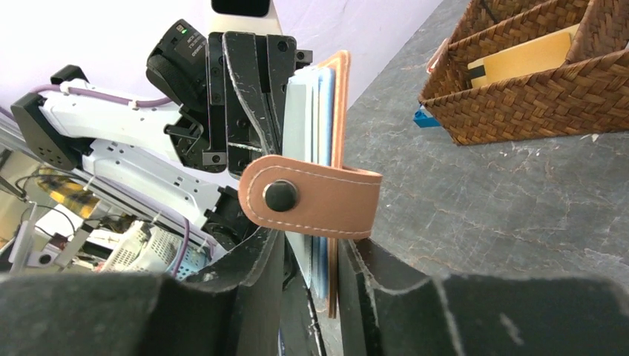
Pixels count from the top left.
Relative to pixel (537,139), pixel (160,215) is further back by 52.4 centimeters.
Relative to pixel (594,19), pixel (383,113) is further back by 35.1 centimeters.
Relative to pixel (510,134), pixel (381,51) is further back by 46.3 centimeters.
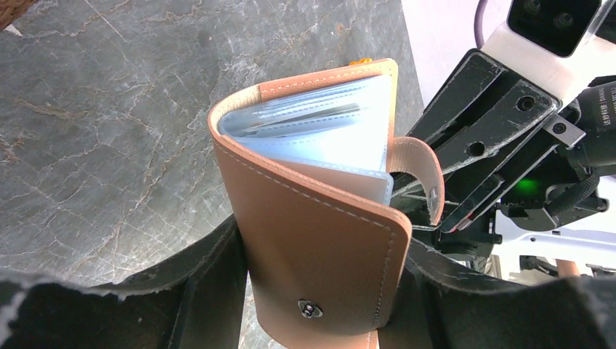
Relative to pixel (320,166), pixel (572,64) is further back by 8.0 centimeters.
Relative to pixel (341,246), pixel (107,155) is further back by 10.7 centimeters.
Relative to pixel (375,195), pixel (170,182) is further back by 13.4 centimeters.
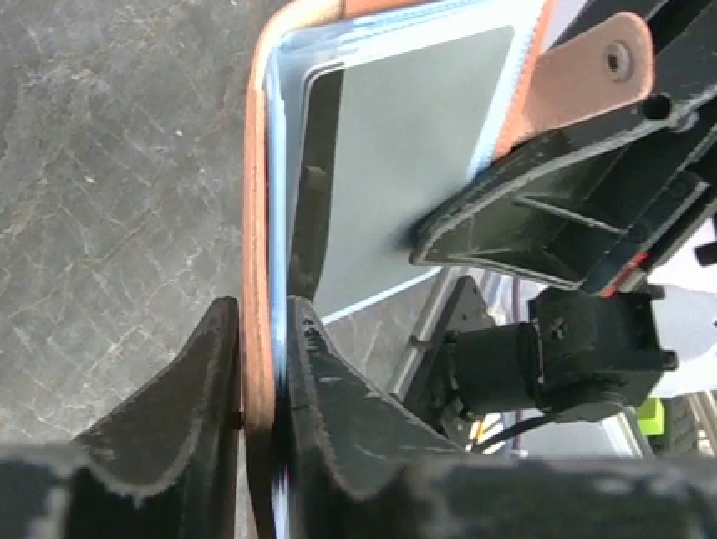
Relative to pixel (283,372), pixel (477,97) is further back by 7.3 centimeters.
